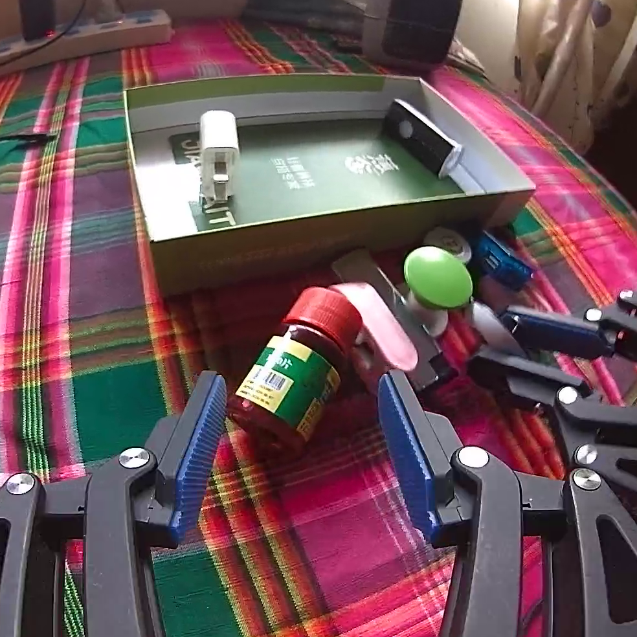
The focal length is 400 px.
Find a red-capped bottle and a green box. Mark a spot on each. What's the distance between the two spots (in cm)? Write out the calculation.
Red-capped bottle: at (287, 388), depth ≈ 12.2 cm
Green box: at (320, 186), depth ≈ 23.8 cm
Difference in the image plane ≈ 9.1 cm
Depth difference = 23.8 - 12.2 = 11.6 cm
Straight-line distance = √(difference in the image plane² + depth difference²) = √(9.1² + 11.6²) = 14.7 cm
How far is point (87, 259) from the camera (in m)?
0.178
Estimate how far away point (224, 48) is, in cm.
38.4
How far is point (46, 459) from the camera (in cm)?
11.8
